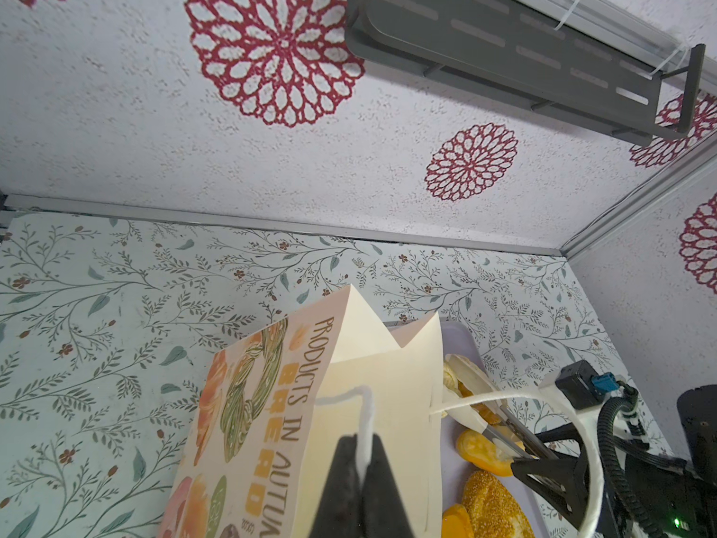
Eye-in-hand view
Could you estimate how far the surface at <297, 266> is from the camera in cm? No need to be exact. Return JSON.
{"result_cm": 55}
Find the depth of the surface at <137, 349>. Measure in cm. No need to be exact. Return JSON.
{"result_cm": 41}
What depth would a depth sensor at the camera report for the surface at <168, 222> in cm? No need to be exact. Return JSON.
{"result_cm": 52}
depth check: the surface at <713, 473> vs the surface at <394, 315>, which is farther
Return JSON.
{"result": "surface at <394, 315>"}
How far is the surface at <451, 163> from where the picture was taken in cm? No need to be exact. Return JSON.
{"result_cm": 58}
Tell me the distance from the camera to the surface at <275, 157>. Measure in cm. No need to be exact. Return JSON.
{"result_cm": 51}
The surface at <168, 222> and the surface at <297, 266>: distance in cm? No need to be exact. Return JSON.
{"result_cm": 21}
